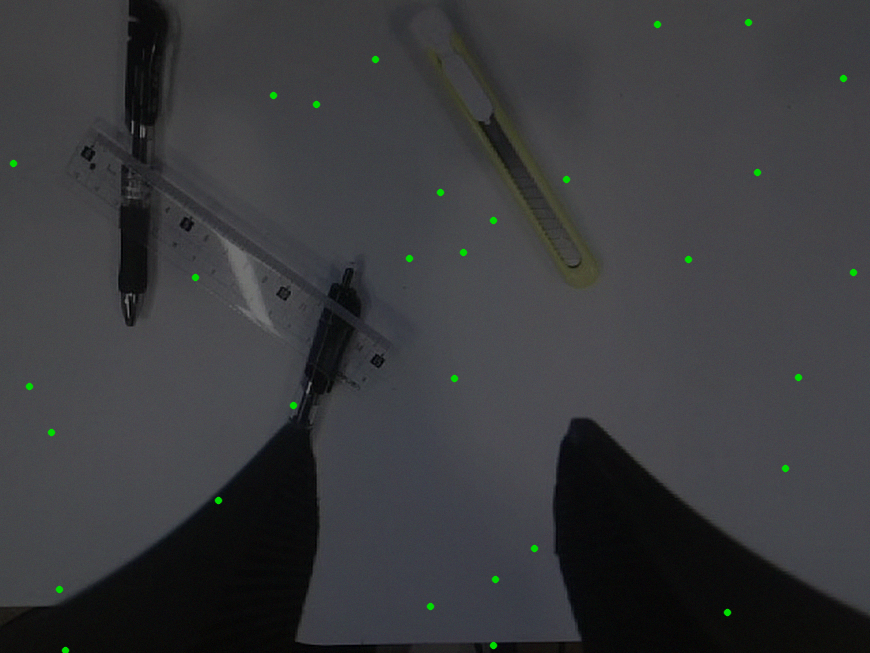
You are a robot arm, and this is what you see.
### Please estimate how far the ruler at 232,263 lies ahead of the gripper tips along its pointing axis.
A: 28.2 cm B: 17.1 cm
B: 17.1 cm

